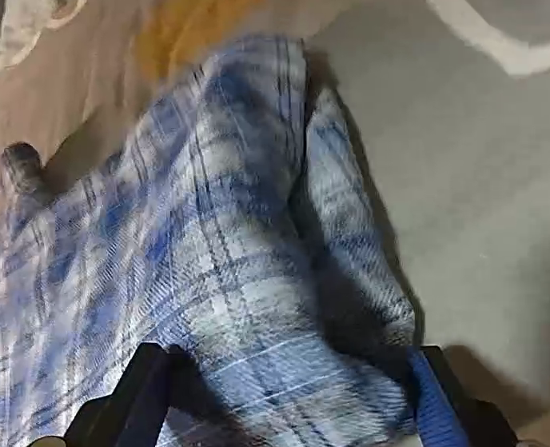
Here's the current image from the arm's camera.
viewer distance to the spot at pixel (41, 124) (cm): 40.2
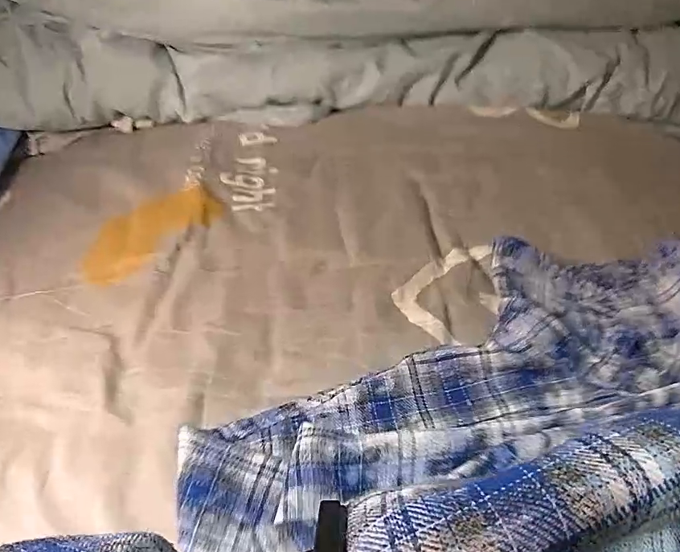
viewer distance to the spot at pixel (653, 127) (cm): 53.9
